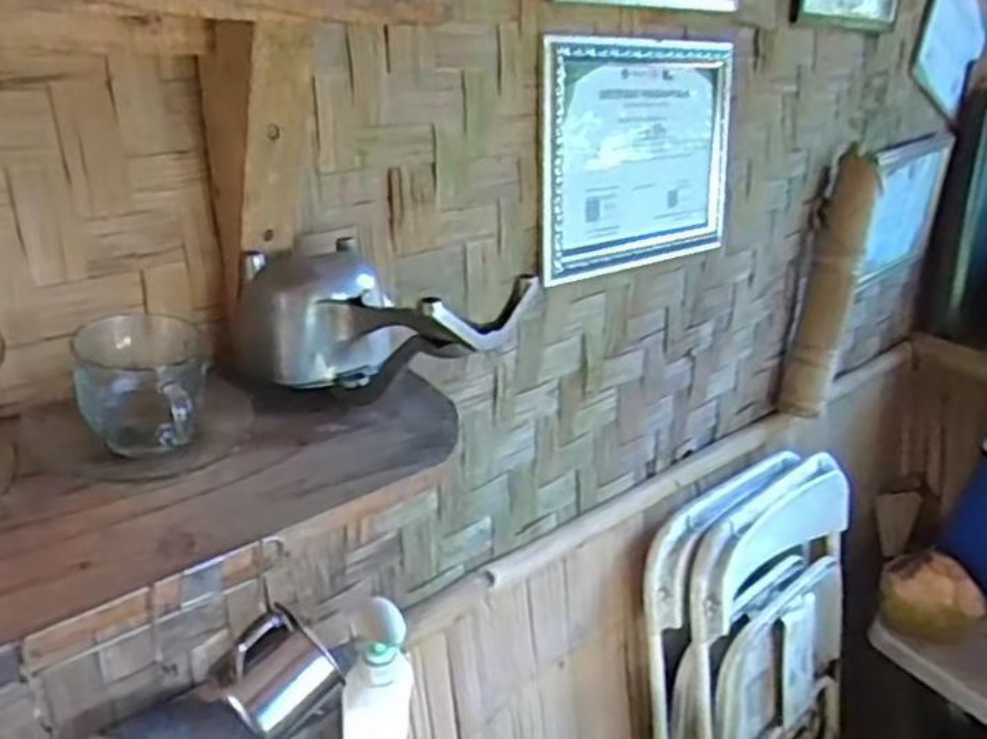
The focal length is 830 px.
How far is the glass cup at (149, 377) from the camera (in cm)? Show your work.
Edges: (138, 313), (138, 457)
True span ≈ 9.3 cm
Span in the image = 457 − 313 = 144 px
Distance = focal length × true span / span in the image = 830 × 9.3 / 144 = 53.6 cm
